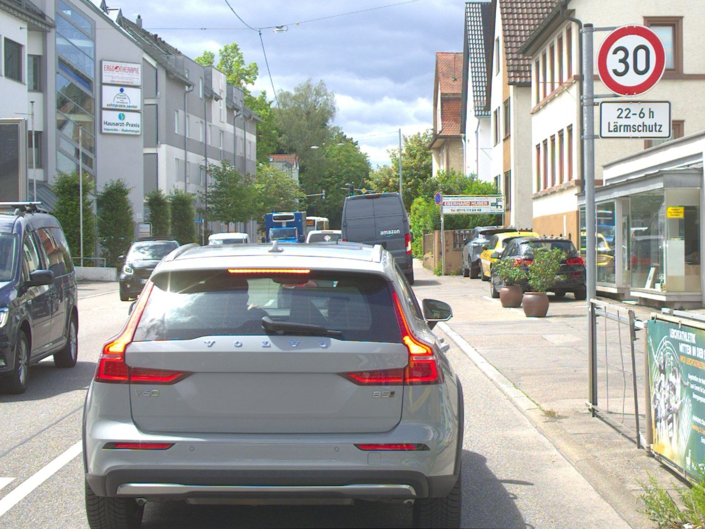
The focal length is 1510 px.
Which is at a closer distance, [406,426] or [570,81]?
[406,426]

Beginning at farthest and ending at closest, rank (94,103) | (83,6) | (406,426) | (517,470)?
(94,103)
(83,6)
(517,470)
(406,426)

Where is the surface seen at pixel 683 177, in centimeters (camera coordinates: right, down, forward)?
(584, -152, 2652)

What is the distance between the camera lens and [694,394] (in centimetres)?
884

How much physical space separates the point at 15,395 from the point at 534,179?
44110 mm

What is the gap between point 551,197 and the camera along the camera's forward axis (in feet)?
164

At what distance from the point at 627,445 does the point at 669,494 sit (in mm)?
2977

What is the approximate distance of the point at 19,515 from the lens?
8350mm

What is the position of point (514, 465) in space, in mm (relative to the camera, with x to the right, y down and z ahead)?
(1112, 1371, 10347)

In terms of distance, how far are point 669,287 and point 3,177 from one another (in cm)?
2424

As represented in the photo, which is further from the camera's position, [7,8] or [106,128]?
[106,128]

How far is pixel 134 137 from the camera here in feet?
219

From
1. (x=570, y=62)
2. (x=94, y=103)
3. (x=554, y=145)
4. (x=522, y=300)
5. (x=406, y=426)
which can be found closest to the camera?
(x=406, y=426)

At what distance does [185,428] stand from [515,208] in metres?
51.8

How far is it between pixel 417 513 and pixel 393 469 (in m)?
0.29

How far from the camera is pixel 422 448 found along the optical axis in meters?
6.61

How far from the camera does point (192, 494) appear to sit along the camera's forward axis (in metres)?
6.52

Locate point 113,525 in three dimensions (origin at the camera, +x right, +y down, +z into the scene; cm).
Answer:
(-113, 123, 718)

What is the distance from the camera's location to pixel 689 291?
2655cm

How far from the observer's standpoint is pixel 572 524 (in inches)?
322

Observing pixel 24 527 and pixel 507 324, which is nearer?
pixel 24 527

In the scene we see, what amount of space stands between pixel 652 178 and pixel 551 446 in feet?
59.7

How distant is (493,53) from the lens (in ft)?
248
